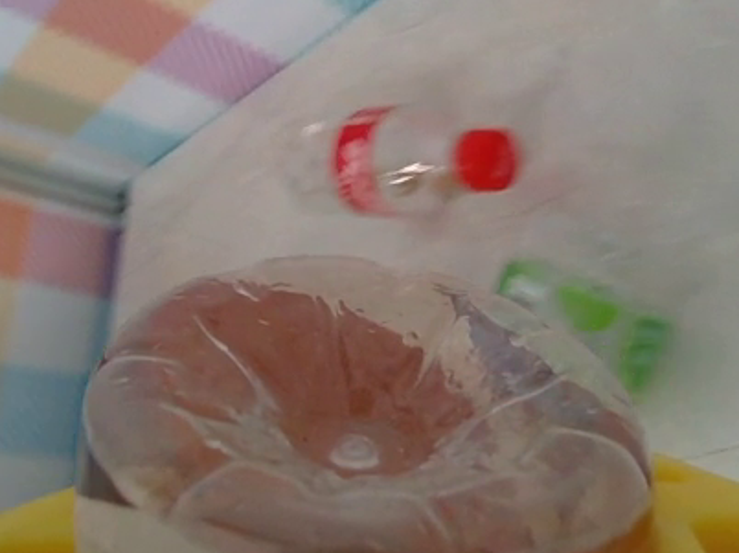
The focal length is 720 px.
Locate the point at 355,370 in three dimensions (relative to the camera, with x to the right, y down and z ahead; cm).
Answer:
(-0.2, 1.0, 8.2)

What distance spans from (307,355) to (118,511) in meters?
0.027

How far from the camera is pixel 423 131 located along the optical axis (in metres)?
0.359

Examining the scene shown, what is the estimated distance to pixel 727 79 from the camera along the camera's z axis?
293mm

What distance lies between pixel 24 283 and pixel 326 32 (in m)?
0.441

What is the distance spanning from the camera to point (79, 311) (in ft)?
2.620

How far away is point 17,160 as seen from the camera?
0.757m

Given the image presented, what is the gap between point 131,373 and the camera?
0.235 feet

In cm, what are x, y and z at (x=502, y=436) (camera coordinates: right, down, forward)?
(1.3, 1.6, 7.3)

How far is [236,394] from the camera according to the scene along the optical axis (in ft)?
0.242

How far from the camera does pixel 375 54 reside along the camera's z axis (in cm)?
48.6

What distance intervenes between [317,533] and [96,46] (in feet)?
1.985

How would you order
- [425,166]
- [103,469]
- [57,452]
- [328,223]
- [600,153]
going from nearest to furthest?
[103,469] → [600,153] → [425,166] → [328,223] → [57,452]

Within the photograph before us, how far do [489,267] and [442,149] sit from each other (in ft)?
0.214

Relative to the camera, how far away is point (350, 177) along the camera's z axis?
0.379 metres

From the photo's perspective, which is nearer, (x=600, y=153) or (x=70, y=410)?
(x=600, y=153)

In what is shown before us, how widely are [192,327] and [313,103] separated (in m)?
0.472

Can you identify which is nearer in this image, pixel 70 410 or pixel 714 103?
pixel 714 103

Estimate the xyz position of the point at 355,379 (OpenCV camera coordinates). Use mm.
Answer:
(-2, 11, 81)

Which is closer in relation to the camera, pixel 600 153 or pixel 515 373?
pixel 515 373

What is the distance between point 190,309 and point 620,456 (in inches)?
1.90

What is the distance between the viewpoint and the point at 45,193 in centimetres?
78.9

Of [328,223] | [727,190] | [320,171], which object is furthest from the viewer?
[328,223]
